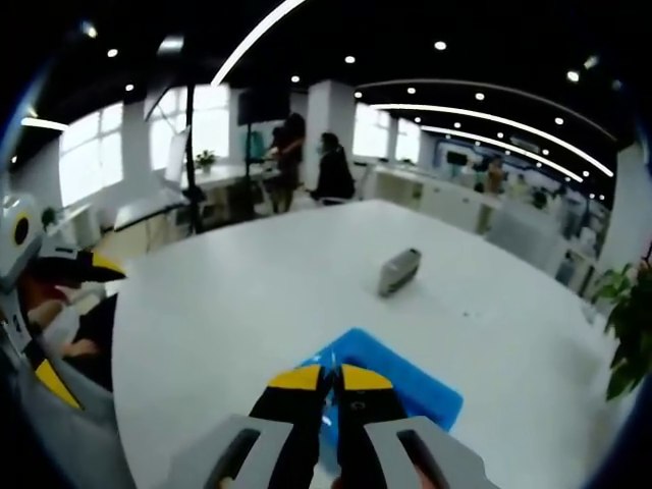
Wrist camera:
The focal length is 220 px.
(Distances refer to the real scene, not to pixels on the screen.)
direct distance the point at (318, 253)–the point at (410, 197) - 323.1cm.
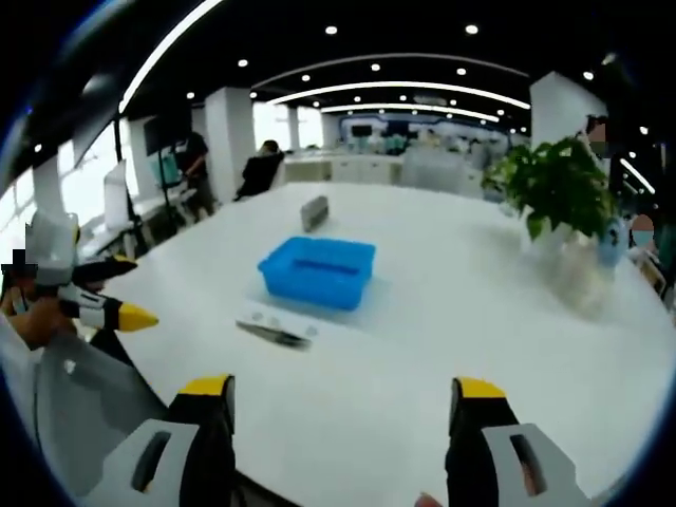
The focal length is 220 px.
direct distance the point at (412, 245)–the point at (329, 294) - 27.1cm.
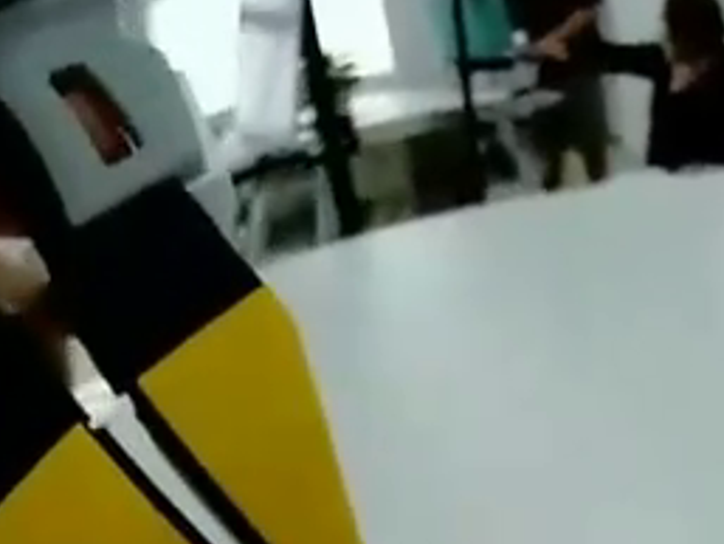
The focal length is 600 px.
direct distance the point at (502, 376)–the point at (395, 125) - 165.0cm.
